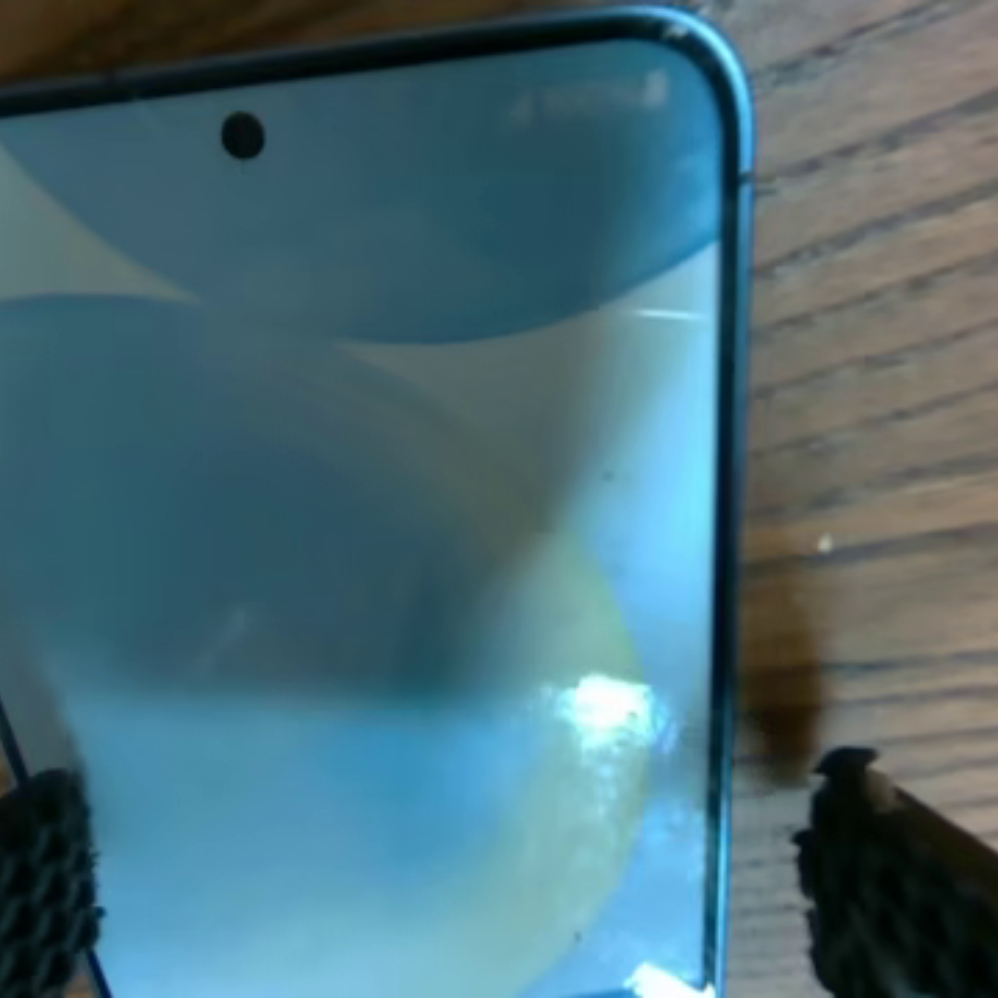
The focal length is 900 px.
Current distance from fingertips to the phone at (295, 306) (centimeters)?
5.5 centimeters
